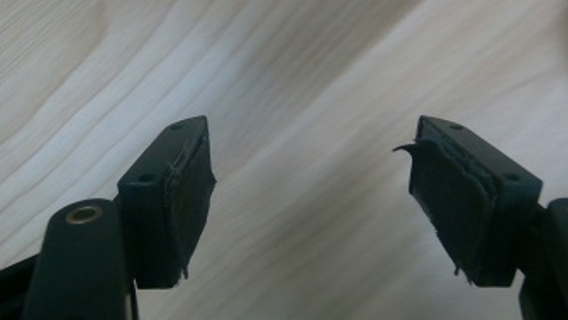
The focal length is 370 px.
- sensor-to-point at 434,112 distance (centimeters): 12
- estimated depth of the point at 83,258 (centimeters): 6
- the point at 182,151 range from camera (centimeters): 9
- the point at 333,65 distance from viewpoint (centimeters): 13
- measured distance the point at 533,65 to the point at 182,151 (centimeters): 12
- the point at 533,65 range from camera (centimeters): 12
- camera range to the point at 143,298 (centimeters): 13
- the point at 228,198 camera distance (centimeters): 13
